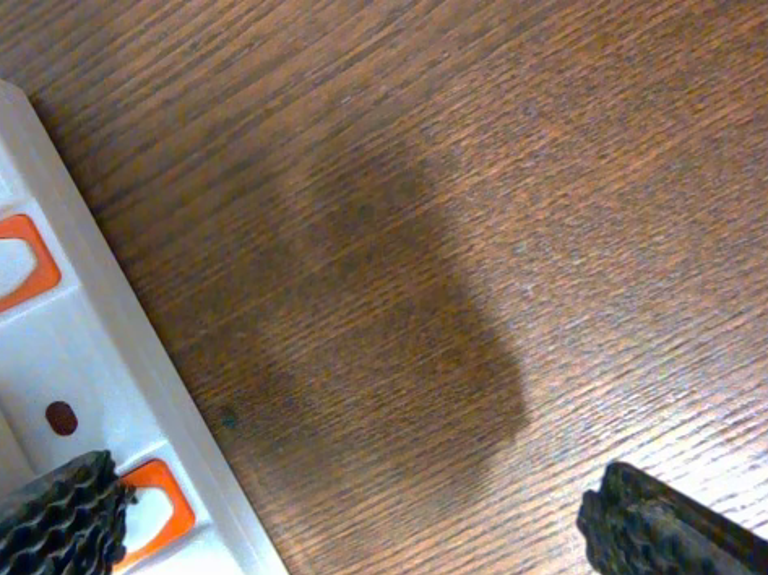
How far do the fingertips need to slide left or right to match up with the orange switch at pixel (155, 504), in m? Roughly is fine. 0.04 m to the left.
